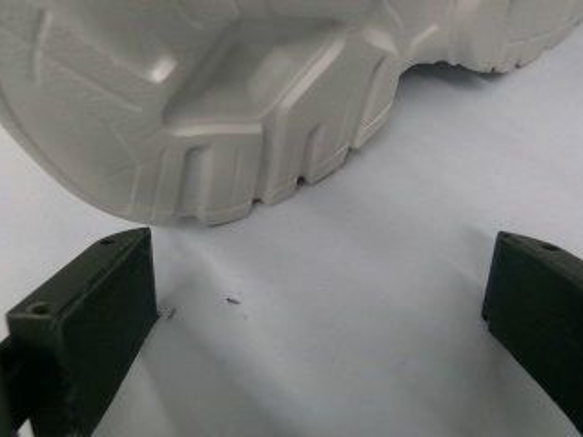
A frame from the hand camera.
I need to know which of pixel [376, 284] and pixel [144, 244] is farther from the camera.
pixel [376, 284]
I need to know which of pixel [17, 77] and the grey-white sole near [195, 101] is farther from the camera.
grey-white sole near [195, 101]
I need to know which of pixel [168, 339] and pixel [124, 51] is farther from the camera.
pixel [168, 339]
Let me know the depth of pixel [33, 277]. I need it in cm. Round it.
10
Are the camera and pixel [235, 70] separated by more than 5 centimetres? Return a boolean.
True
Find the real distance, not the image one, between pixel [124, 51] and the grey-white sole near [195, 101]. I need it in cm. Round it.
2
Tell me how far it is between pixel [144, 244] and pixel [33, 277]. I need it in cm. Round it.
4
